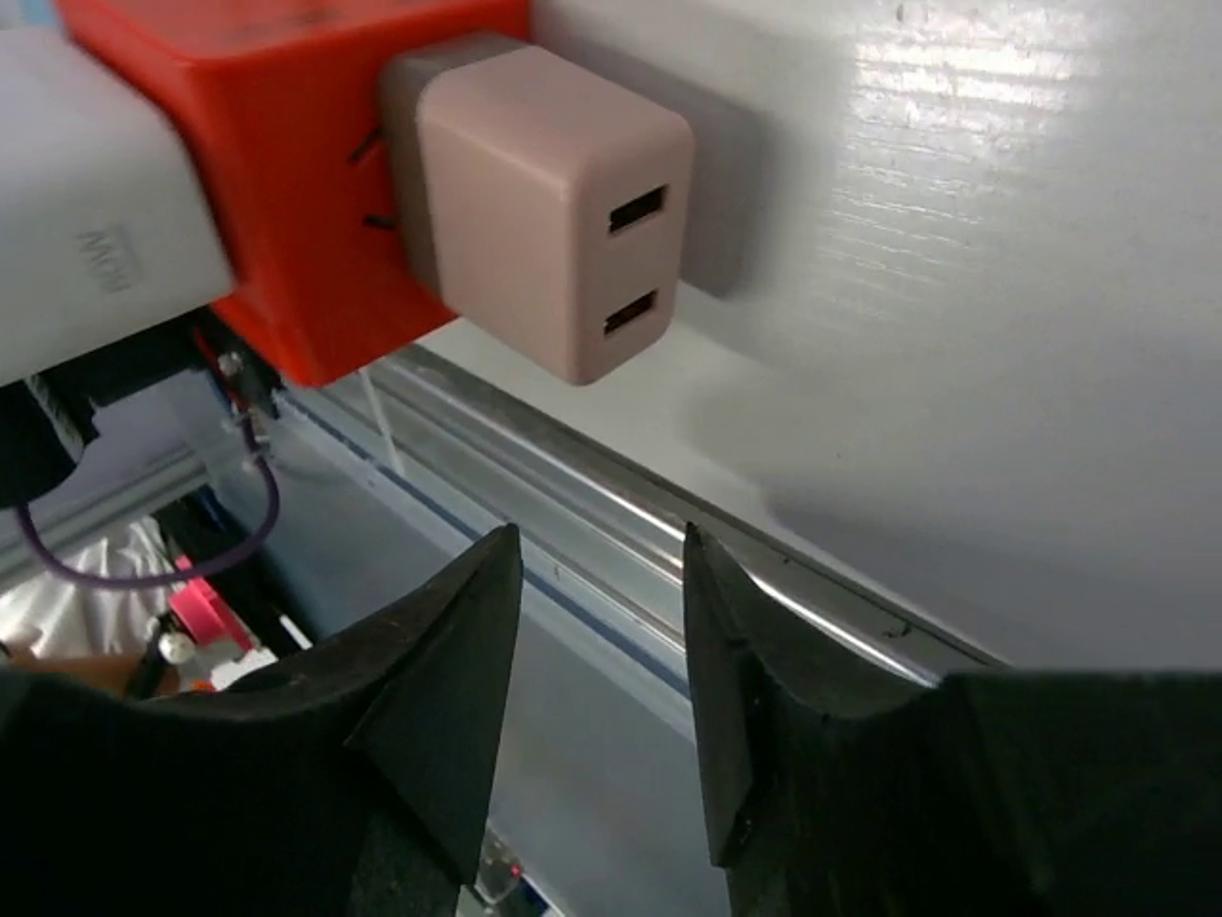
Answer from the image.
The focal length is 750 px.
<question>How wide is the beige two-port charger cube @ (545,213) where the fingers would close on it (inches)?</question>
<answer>2.0 inches</answer>
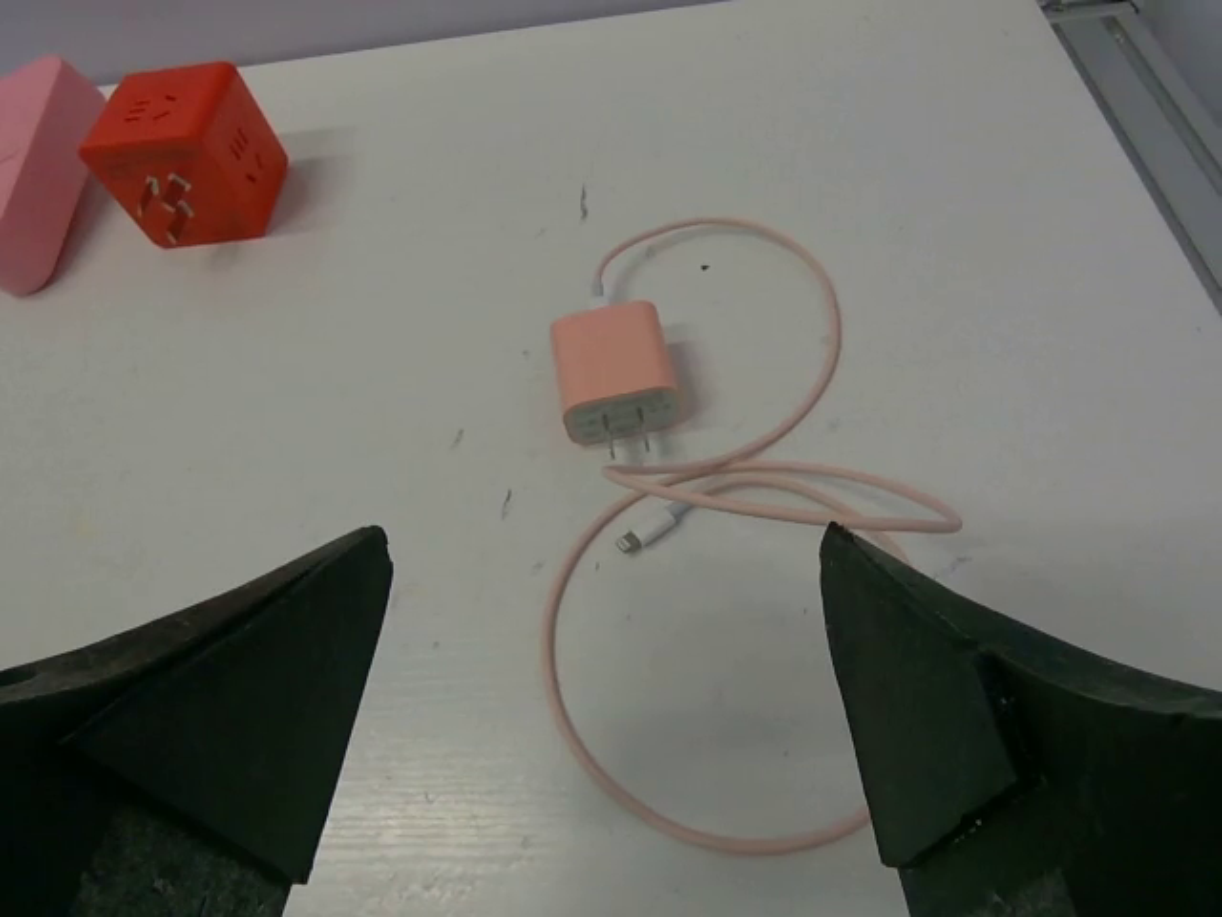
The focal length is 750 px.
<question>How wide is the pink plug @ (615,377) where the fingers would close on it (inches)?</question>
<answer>1.6 inches</answer>
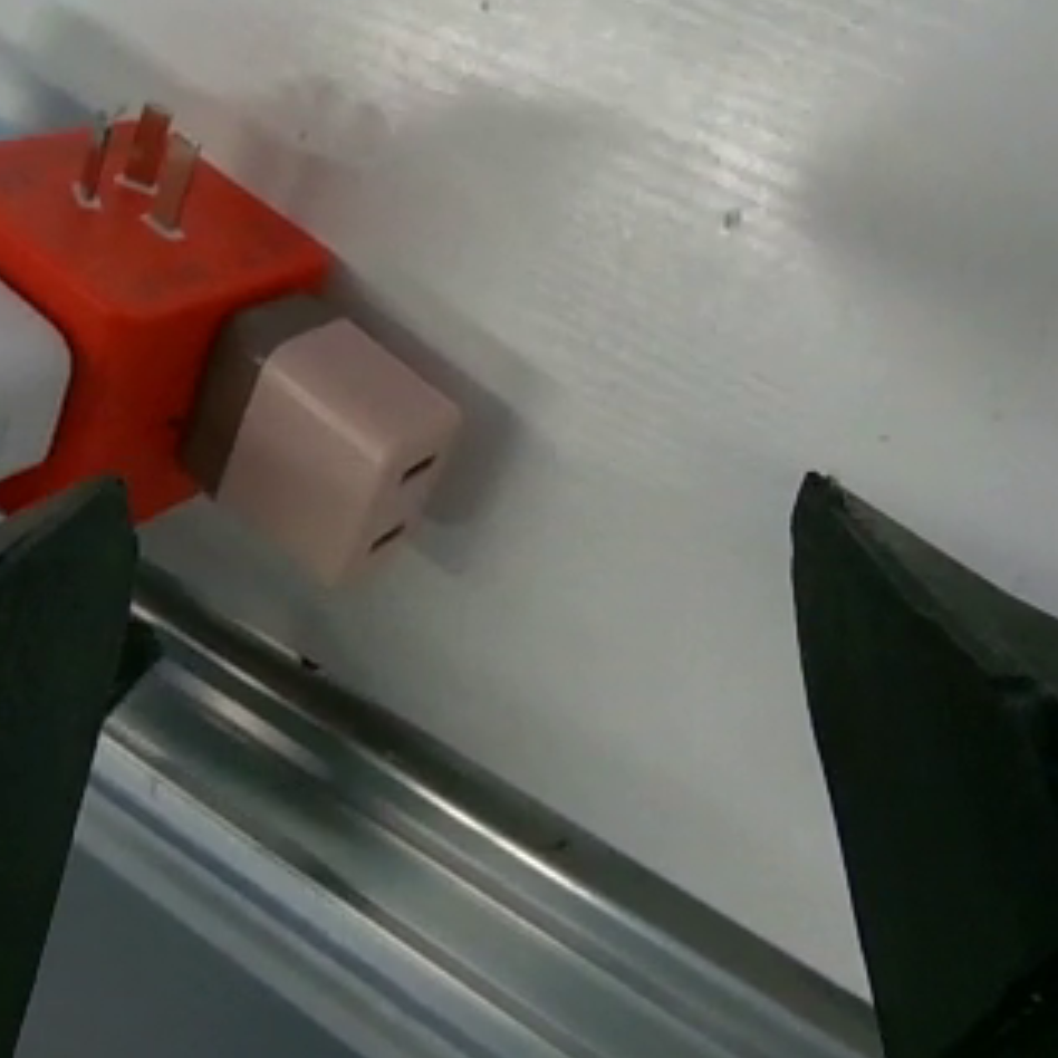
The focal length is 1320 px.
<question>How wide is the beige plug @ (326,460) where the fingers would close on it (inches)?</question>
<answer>2.0 inches</answer>
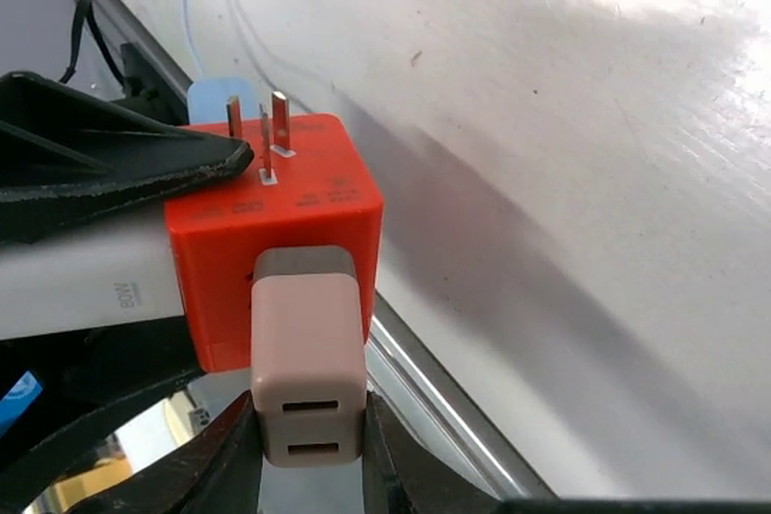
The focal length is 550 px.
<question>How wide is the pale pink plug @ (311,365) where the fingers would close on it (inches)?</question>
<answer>1.0 inches</answer>
